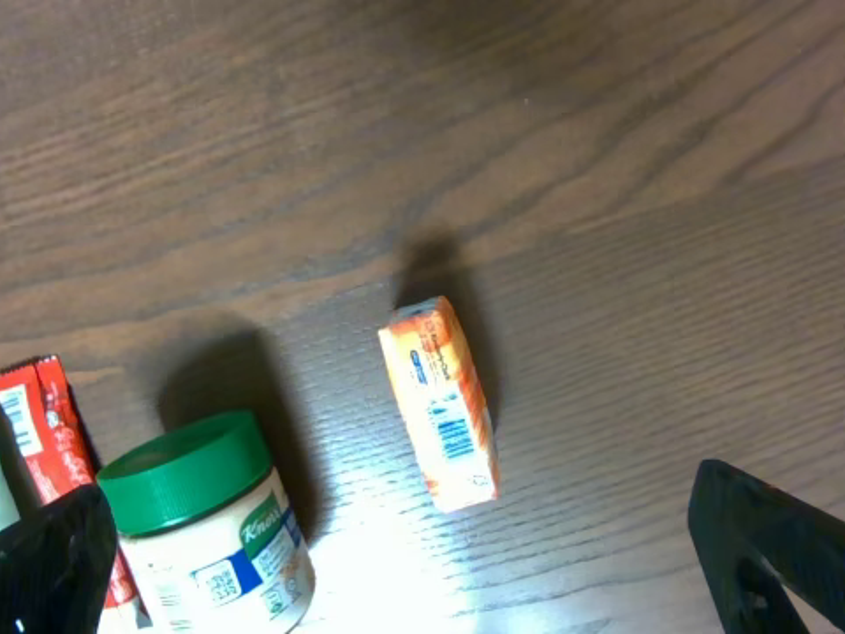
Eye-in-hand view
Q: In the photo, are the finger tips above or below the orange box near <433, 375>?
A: below
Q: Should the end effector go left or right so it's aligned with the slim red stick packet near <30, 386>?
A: left
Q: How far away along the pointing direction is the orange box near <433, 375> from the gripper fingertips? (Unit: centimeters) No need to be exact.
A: approximately 11 cm
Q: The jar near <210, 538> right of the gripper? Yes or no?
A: no
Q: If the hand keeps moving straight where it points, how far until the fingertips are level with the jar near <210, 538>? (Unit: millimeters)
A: approximately 84 mm
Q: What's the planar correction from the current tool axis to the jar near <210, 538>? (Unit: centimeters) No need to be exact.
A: left: 7 cm, down: 9 cm
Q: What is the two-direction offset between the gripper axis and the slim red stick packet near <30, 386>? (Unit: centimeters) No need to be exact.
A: left: 17 cm, down: 7 cm
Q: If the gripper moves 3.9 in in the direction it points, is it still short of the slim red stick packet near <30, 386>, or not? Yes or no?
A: yes
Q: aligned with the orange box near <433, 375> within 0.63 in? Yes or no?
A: no
